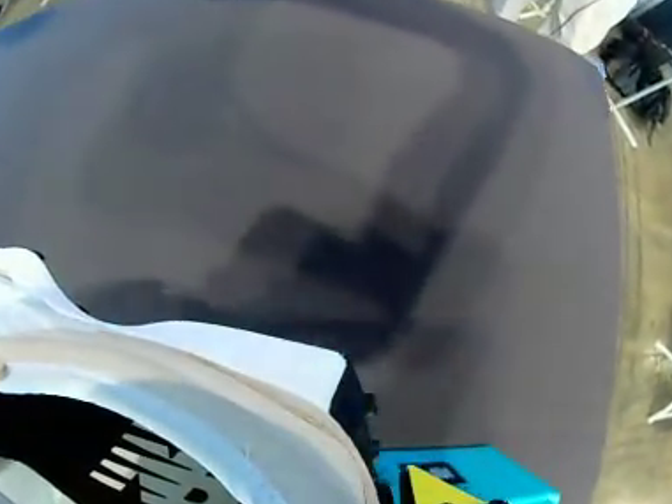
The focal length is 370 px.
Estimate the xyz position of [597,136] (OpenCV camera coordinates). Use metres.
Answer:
(0.406, -0.211, 0.476)

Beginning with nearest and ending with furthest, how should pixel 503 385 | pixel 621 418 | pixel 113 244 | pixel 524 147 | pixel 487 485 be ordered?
pixel 487 485 → pixel 113 244 → pixel 503 385 → pixel 524 147 → pixel 621 418

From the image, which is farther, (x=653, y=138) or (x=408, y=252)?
(x=653, y=138)

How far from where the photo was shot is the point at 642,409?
1.26 m

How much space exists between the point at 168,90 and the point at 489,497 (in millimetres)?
555

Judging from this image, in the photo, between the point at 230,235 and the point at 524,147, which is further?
the point at 524,147

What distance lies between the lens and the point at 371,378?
37.9 cm

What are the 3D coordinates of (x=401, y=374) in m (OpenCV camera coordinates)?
(0.070, 0.132, 0.383)

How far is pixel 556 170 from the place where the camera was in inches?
17.76

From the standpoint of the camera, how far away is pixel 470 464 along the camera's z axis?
324 mm

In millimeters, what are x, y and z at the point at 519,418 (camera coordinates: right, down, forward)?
(230, 203, 393)

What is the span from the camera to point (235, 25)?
0.42 m

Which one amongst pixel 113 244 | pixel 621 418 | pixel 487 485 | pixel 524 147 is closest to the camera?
pixel 487 485

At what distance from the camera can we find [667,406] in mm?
1294

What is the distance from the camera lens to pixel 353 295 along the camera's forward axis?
0.39 meters

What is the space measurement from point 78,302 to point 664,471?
8.717ft

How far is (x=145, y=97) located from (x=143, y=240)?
18.5cm

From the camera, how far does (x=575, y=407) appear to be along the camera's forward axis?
40.5 cm

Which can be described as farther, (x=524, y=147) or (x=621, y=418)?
(x=621, y=418)

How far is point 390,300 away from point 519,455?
271 mm

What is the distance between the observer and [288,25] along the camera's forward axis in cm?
43.3

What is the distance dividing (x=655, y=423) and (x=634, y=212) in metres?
1.13

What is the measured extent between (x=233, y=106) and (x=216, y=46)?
10.6 centimetres
